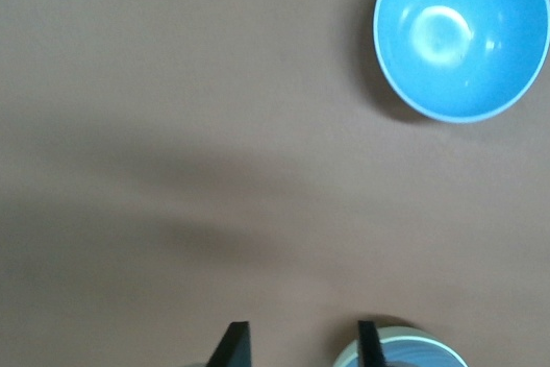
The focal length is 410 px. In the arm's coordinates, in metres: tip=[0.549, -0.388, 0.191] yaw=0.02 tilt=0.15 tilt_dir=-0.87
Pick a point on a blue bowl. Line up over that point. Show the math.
Blue bowl: pixel (461, 26)
Where the gripper would land: (296, 214)
Offset right in the picture ≈ 0.140 m
Offset up in the picture ≈ 0.156 m
Picture right, in the arm's axes = (cos(yaw), sin(yaw)) = (cos(0.02), sin(0.02)) = (1.000, 0.020)
Picture up, in the arm's axes = (-sin(yaw), cos(yaw)) = (-0.020, 1.000)
Move = offset right × picture right + offset up × picture up = 0.140 × (1.000, 0.020) + 0.156 × (-0.020, 1.000) = (0.137, 0.159) m
Goal = tip + move = (0.549, -0.388) + (0.137, 0.159) = (0.686, -0.229) m
Distance to move = √(0.137² + 0.159²) = 0.210 m
Lined up before moving (within 0.02 m)? 0.210 ≥ 0.02, so no
